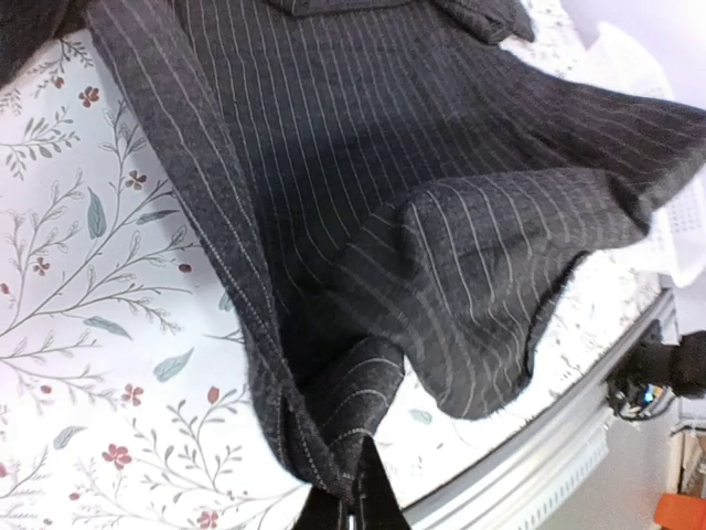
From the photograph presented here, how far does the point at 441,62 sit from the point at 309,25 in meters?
0.13

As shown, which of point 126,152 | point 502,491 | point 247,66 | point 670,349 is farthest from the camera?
point 670,349

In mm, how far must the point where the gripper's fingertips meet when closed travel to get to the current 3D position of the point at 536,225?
142

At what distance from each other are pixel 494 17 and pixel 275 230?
0.36m

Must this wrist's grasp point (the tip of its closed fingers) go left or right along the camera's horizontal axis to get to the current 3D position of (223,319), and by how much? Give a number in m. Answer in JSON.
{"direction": "left", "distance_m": 0.083}

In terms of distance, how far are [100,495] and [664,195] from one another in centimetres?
40.8

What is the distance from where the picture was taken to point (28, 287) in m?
0.18

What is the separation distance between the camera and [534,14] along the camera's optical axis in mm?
443

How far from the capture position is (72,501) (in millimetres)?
171

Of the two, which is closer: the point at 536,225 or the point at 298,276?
the point at 536,225

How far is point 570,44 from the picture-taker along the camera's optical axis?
1.559 feet

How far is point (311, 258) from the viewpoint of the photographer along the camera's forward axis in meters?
0.23

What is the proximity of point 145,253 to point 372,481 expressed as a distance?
0.21 metres

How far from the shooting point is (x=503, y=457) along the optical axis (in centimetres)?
31.4

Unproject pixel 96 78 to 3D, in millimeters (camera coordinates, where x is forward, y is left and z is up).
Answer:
(211, 186, 133)

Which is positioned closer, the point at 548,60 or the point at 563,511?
the point at 563,511

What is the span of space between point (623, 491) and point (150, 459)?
2.152ft

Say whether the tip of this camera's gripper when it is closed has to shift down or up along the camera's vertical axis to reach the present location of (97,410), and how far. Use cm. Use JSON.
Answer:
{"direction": "down", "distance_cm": 4.5}

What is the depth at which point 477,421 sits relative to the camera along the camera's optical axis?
301mm

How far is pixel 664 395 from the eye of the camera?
468 millimetres

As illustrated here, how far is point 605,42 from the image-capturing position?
340 millimetres

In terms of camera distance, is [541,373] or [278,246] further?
[541,373]

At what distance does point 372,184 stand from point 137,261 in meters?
0.17

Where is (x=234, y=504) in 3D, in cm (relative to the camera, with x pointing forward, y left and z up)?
(21.7, 8.1, -17.1)

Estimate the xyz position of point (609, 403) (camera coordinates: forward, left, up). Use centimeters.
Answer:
(39.7, -34.9, -19.3)

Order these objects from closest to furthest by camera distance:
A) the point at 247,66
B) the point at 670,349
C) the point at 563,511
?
the point at 247,66 < the point at 563,511 < the point at 670,349

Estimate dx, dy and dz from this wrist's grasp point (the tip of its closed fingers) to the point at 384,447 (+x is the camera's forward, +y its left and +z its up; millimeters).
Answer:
(173, -27, -94)
